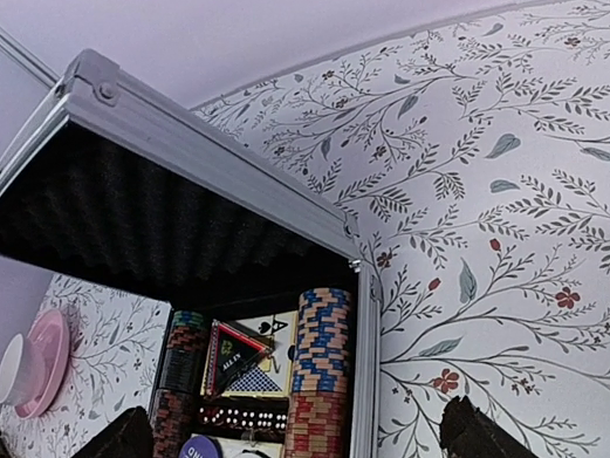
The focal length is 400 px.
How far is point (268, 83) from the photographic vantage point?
57.2cm

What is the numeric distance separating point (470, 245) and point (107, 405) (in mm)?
425

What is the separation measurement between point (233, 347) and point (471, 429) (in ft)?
0.809

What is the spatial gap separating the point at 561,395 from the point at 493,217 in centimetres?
13.1

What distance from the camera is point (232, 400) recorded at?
28.8 centimetres

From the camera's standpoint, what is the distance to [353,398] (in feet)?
0.735

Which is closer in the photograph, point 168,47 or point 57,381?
point 57,381

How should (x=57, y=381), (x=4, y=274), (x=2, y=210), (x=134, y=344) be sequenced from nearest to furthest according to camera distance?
(x=2, y=210)
(x=134, y=344)
(x=57, y=381)
(x=4, y=274)

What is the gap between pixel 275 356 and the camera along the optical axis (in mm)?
277

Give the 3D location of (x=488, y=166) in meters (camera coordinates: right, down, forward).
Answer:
(0.143, -0.048, 0.285)

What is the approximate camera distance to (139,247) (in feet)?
0.900

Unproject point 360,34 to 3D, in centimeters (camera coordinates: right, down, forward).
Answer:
(7.6, -26.2, 49.3)

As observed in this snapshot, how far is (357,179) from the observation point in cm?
36.1

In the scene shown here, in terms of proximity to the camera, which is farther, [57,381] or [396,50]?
[57,381]

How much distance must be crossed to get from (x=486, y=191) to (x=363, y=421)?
0.600 feet

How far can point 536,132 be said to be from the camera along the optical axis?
0.892 feet

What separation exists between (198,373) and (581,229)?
309 millimetres

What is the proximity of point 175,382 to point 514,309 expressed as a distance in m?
0.262

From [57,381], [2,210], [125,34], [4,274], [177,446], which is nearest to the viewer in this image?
[2,210]

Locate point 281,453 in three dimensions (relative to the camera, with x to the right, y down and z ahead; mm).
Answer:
(-14, 147, 233)

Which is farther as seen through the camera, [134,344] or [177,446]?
[134,344]

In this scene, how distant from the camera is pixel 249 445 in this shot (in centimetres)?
24.8

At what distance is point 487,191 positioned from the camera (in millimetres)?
275
